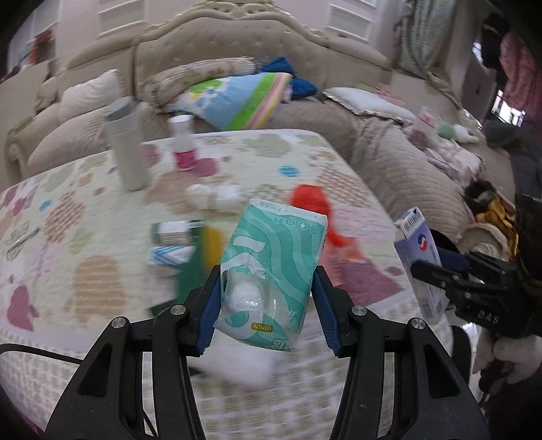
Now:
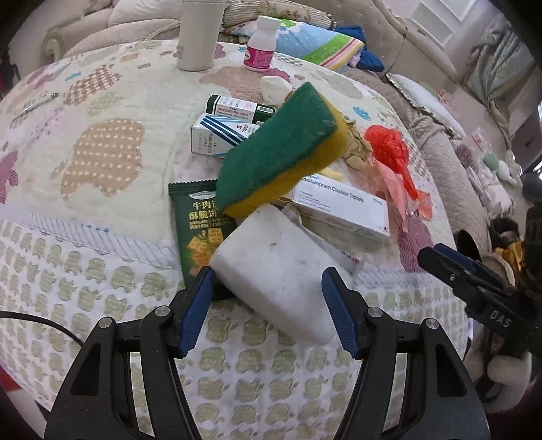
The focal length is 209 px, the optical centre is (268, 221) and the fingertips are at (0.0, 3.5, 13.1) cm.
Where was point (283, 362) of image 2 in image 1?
[252, 403]
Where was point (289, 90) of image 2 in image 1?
[209, 193]
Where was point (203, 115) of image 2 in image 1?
[152, 248]
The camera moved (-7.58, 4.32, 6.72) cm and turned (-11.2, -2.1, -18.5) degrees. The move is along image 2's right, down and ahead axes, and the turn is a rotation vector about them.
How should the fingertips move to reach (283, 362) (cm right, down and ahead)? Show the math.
Match in image 1: (252, 403)
Lens distortion: too large to triangulate
Estimated depth ~ 12.3 cm
Right of the camera ~ 1.0 cm
Down from the camera ~ 10.0 cm
From the fingertips = (right, down, depth) - fingertips = (1.0, 10.0, 12.3) - (0.0, 3.5, 13.1) = (1.0, 6.5, -0.8) cm
Between the fingers? no
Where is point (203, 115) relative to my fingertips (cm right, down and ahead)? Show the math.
Match in image 1: (152, 248)
Lens distortion: too large to triangulate
Estimated depth ~ 17.2 cm
Right of the camera ~ -6.1 cm
Down from the camera ~ -10.0 cm
From the fingertips = (right, down, depth) - fingertips = (-6.1, -10.0, 17.2) - (0.0, 3.5, 13.1) = (-6.1, -13.5, 4.1) cm
Between the fingers? no
